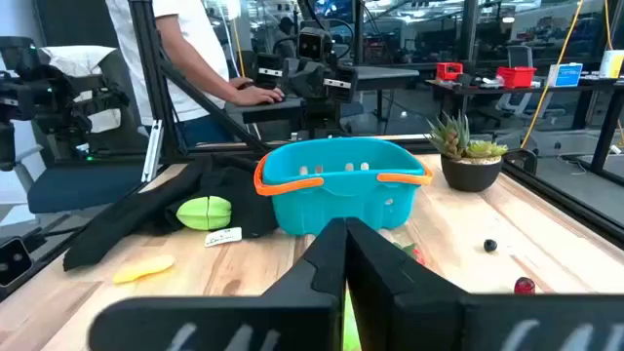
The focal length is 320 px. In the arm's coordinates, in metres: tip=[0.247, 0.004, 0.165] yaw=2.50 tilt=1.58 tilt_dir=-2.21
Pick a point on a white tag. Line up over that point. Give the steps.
White tag: pixel (226, 235)
Where the gripper would land: below the image
Error right in the image: about -0.145 m
Error up in the image: about 0.294 m
Image right, in the arm's axes = (cos(yaw), sin(yaw)) = (cos(2.50), sin(2.50)) = (-0.801, 0.598)
Image up, in the arm's axes = (-sin(yaw), cos(yaw)) = (-0.598, -0.801)
Move = error right * image right + error up * image up = -0.145 * (-0.801, 0.598) + 0.294 * (-0.598, -0.801) = (-0.060, -0.322) m
Target = tip + move = (0.247, 0.004) + (-0.060, -0.322) = (0.187, -0.318) m
Distance to move = sqrt((-0.060)^2 + (-0.322)^2) = 0.328 m
Lined up before moving (within 0.02 m)? 0.328 >= 0.02, so no
